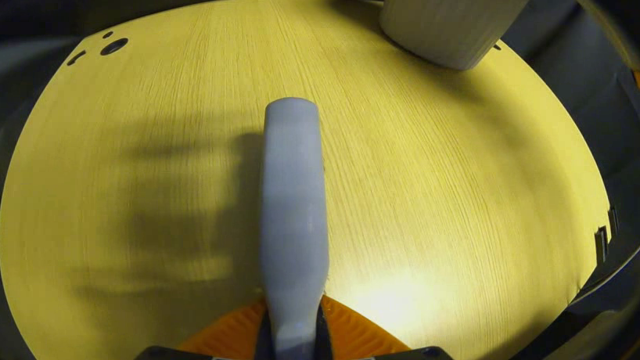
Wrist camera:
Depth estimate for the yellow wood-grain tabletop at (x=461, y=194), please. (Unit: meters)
0.205 meters.
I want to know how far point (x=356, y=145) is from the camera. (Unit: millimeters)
206 millimeters.
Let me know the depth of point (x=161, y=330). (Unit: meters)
0.120 meters.
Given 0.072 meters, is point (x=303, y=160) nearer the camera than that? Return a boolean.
False
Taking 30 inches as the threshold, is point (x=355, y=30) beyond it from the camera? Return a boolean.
False
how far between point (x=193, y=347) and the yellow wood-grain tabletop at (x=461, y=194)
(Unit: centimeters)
23.4 centimeters.
